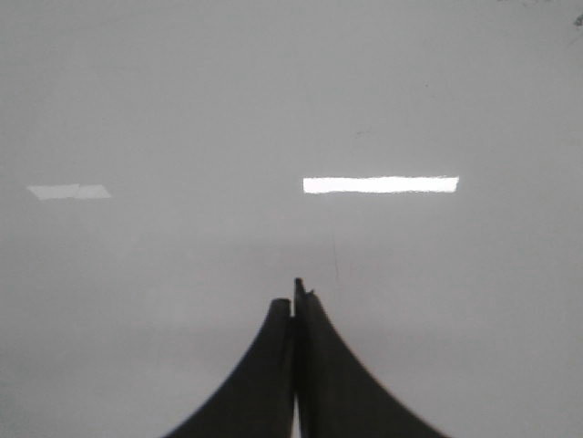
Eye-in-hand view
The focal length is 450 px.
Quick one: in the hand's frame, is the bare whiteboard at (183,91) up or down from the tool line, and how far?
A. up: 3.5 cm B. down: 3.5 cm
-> A. up: 3.5 cm
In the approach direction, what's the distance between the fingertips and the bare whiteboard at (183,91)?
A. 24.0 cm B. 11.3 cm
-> A. 24.0 cm
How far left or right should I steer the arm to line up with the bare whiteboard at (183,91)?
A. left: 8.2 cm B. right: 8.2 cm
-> A. left: 8.2 cm
